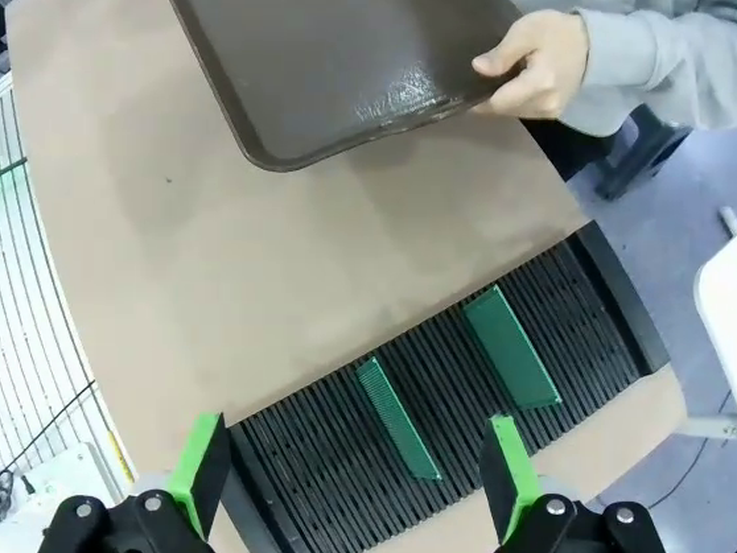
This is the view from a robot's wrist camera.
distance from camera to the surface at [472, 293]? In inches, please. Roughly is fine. 19 inches
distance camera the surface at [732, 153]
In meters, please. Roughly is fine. 1.51 meters
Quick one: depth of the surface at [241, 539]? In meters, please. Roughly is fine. 0.44 meters
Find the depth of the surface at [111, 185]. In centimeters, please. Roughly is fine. 53 centimeters
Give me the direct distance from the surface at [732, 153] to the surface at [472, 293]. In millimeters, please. 1828 millimeters
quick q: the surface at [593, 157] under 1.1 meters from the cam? Yep
